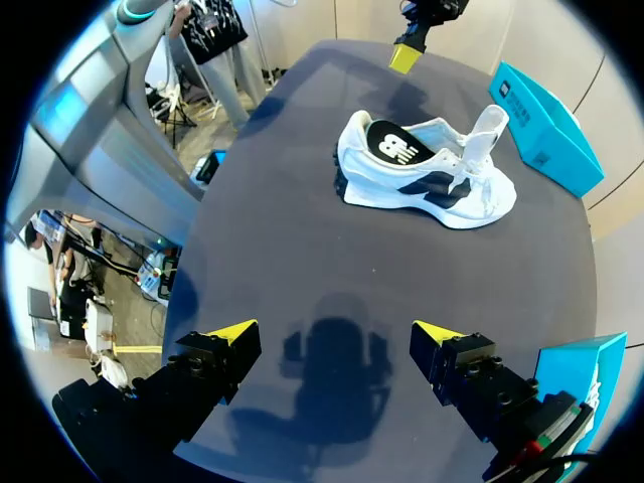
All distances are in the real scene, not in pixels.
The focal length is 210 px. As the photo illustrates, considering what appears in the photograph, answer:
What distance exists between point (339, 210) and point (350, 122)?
0.416 ft

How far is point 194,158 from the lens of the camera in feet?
4.54

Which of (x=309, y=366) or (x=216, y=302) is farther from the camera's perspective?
(x=216, y=302)

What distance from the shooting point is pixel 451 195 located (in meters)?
0.24

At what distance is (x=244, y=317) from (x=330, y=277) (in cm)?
13.1

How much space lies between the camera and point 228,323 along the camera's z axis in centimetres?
25.4

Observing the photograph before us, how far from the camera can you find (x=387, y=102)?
1.235 ft

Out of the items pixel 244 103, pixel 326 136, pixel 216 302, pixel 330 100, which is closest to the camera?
pixel 216 302

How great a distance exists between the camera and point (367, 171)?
234 millimetres

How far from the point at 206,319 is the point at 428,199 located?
13.96 inches

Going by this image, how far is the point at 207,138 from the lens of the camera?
144.8 centimetres

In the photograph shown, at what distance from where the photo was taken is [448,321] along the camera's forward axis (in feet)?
0.79

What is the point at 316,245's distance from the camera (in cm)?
28.3

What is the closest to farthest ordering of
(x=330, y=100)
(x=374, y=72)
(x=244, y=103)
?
(x=330, y=100)
(x=374, y=72)
(x=244, y=103)

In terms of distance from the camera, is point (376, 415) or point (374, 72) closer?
point (376, 415)

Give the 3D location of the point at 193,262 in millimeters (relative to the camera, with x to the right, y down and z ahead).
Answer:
(-228, 23, 283)

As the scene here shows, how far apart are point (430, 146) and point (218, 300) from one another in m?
0.37

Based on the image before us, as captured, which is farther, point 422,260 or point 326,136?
point 326,136

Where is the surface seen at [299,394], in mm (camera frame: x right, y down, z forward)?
(-47, 190, 222)

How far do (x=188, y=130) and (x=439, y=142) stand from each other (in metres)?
2.38

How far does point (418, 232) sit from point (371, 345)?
0.538 feet

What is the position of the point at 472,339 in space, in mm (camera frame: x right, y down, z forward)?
(62, 42, 75)

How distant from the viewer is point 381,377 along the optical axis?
0.23 meters
